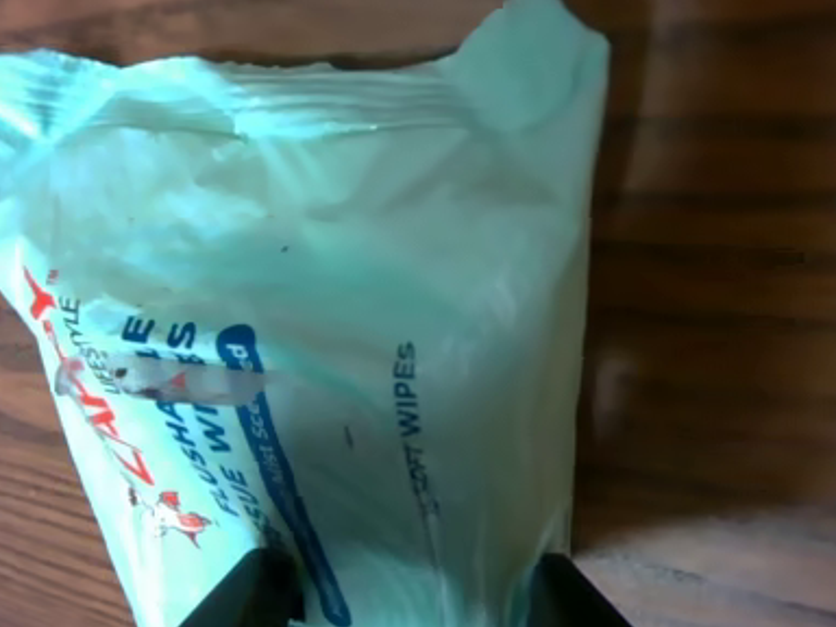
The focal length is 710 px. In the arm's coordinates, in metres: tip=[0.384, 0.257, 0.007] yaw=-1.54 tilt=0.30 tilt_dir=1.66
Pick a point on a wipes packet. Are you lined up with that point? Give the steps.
Wipes packet: at (281, 242)
Spot straight below the gripper: (425, 587)
Error right in the image ≈ -0.017 m
Error up in the image ≈ 0.048 m
Image right, in the arm's axes = (cos(yaw), sin(yaw)) = (cos(-1.54), sin(-1.54)) = (0.031, -1.000)
Image up, in the arm's axes = (-sin(yaw), cos(yaw)) = (1.000, 0.031)
Move = error right * image right + error up * image up = -0.017 * (0.031, -1.000) + 0.048 * (1.000, 0.031) = (0.047, 0.018) m
Goal = tip + move = (0.384, 0.257) + (0.047, 0.018) = (0.431, 0.275) m
Distance to move = sqrt(0.047^2 + 0.018^2) = 0.050 m
Lined up (within 0.02 m)? 0.050 >= 0.02, so no
